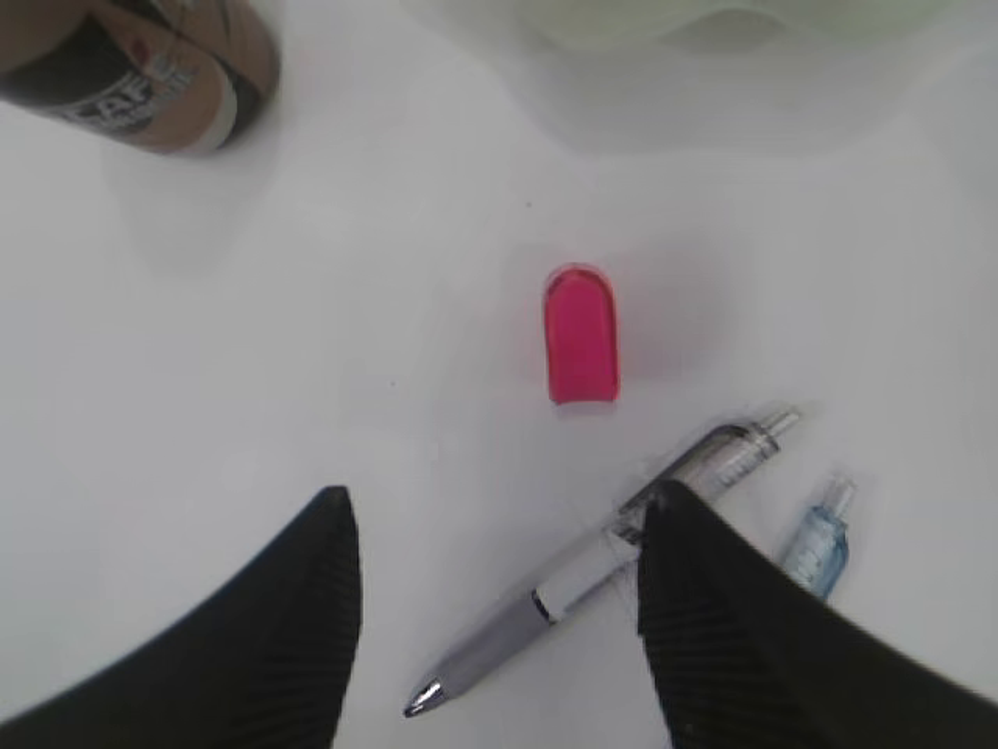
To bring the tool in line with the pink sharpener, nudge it right.
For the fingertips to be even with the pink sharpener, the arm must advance 3 inches.
